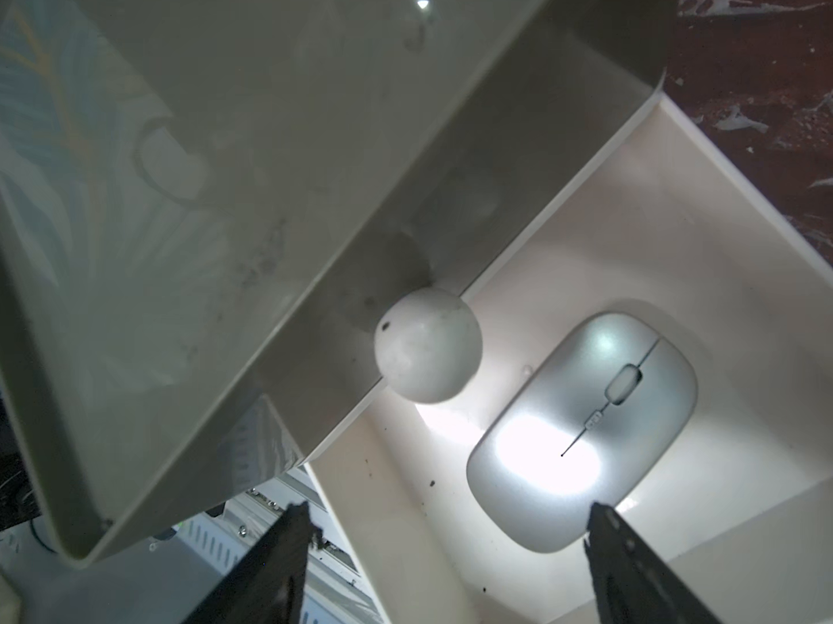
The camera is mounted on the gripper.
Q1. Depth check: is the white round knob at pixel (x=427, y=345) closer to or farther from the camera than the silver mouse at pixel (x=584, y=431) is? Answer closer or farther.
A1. closer

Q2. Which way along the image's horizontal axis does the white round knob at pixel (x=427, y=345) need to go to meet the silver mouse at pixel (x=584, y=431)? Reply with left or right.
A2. right

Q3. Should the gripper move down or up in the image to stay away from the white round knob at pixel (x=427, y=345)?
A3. down

